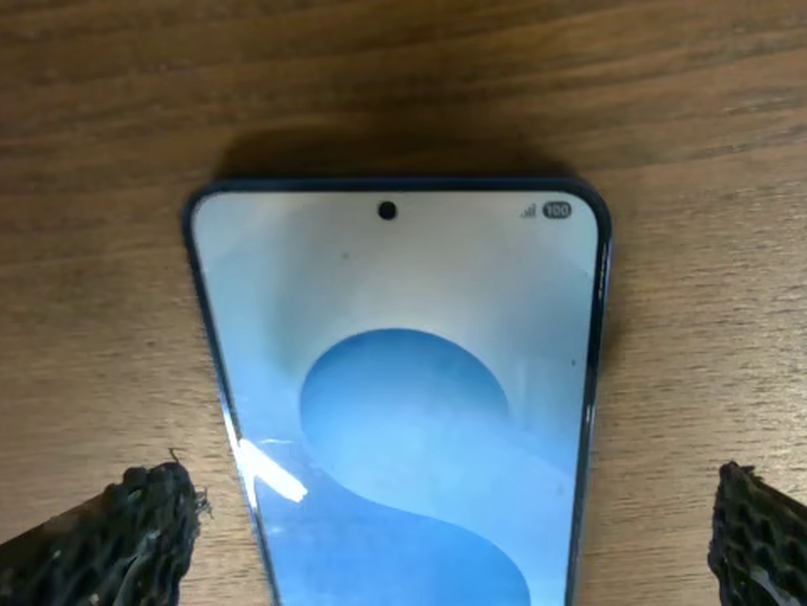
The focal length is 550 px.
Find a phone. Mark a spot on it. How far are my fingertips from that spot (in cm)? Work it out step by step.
Where the fingertips would meet: pixel (460, 498), depth ≈ 9.5 cm
Phone: pixel (402, 293), depth ≈ 9.8 cm
Ahead = object depth - fingertip depth = 9.8 - 9.5 = 0.3 cm
Right of the fingertips ≈ -1.0 cm
Down from the fingertips ≈ -3.6 cm
Total distance = sqrt(ahead^2 + right^2 + down^2) = sqrt(0.3^2 + (-1.0)^2 + (-3.6)^2) = 3.7 cm
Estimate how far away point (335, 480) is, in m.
0.118
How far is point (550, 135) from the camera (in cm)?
9.3
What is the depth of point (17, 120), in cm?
9.7
